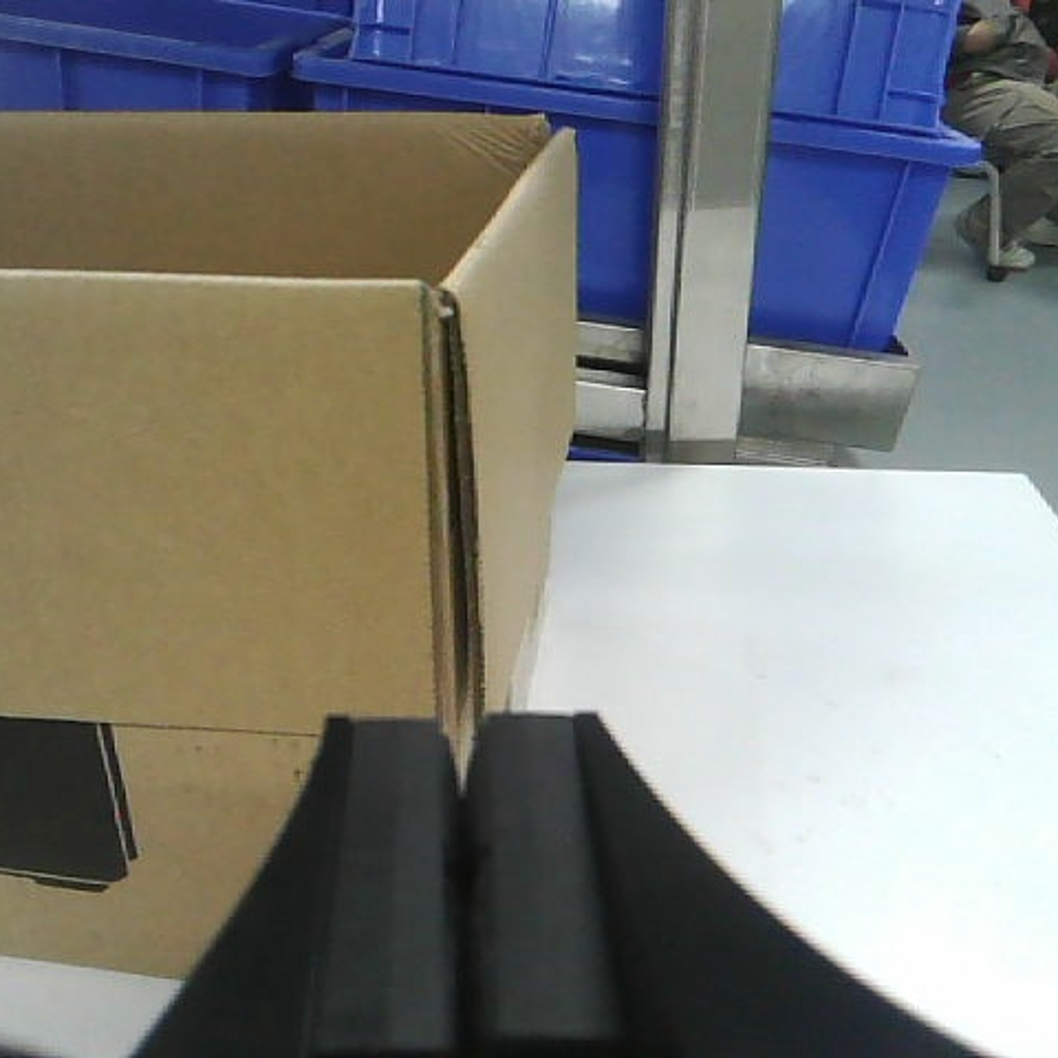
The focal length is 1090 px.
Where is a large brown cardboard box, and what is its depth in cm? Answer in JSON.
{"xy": [157, 424], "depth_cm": 28.3}
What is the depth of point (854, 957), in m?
0.41
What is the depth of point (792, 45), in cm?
74.5
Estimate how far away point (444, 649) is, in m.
0.31
